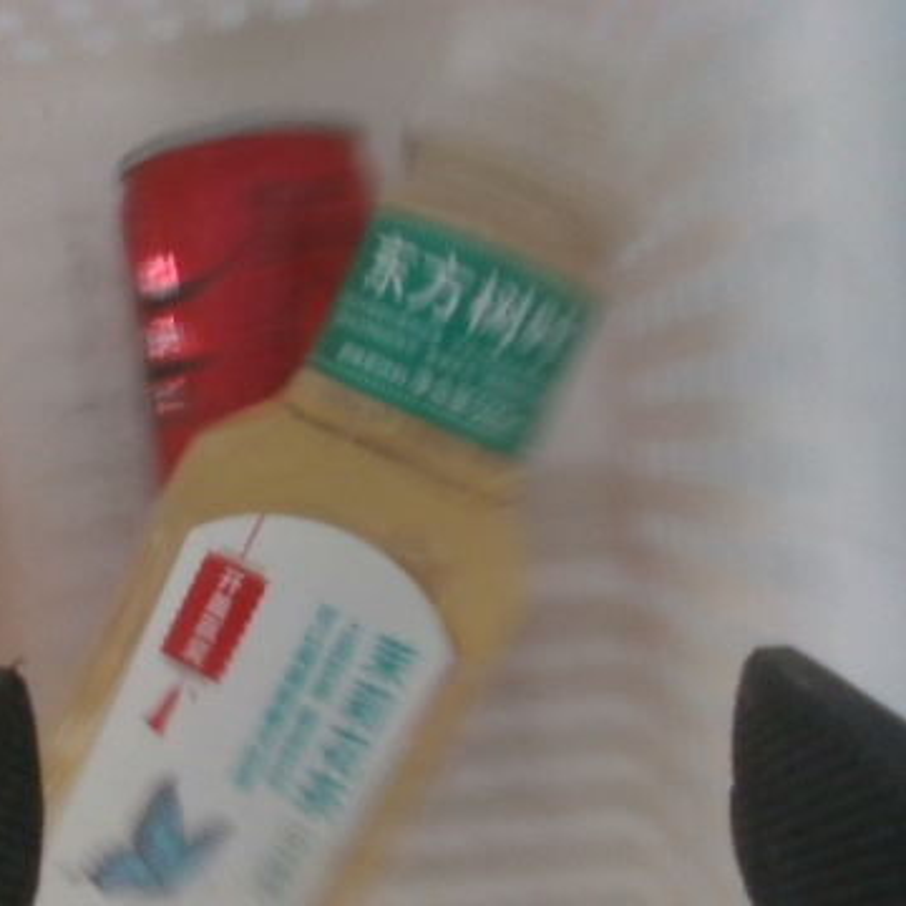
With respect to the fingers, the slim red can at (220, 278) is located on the left.
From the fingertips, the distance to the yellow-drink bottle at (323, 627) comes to 6.9 cm.
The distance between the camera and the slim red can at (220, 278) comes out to 23.6 cm.
